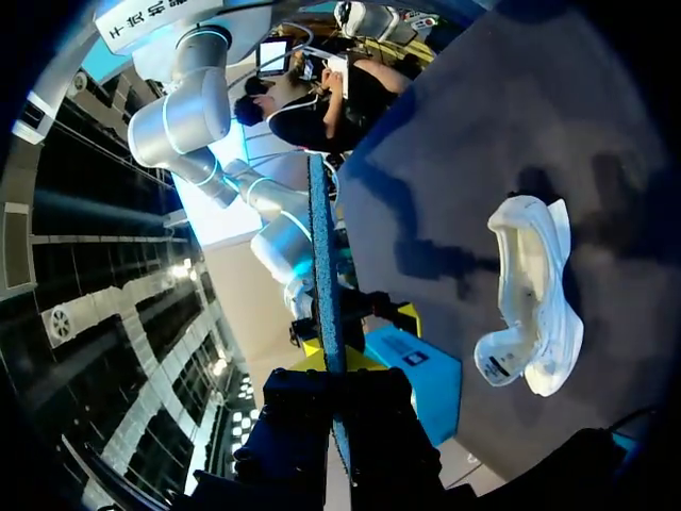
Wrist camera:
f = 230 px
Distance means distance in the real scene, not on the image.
Measured point to point, the spot at pixel <229, 168> and the spot at pixel <409, 353> are 701 mm apart.
Taking the spot at pixel <493, 244> as the reference, the spot at pixel <192, 427> is farther away by 2927 mm.
The photo places the spot at pixel <409, 353> at a depth of 558 mm.
The spot at pixel <173, 257> appears at a camera distance of 4906 mm.
Of the two, the spot at pixel <229, 168> and the spot at pixel <483, 390>, the one nearest the camera is the spot at pixel <483, 390>.
The real-world distance between the spot at pixel <173, 257> and the spot at pixel <493, 244> is approximately 6581 mm.
Seen from the camera, the spot at pixel <501, 365> lies at a depth of 178 mm.
